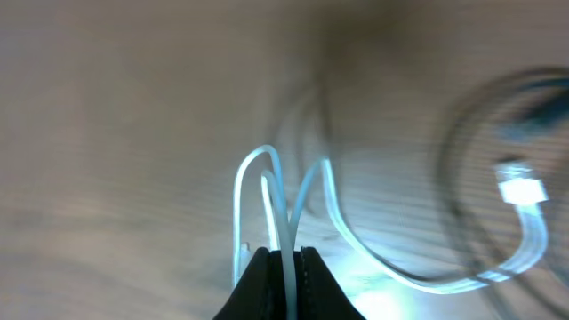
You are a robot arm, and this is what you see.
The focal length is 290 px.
What's the spatial distance between the spot at (135, 164) and the spot at (331, 180) (centimetres)? Round it. Return JSON. -> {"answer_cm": 15}
Where along the depth axis is the spot at (164, 204), counting from the camera (centimetres)? Round it. Return JSON. -> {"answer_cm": 23}
Depth to the spot at (305, 87), please. (in centimetres) Round it. Return JSON. -> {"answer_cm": 20}
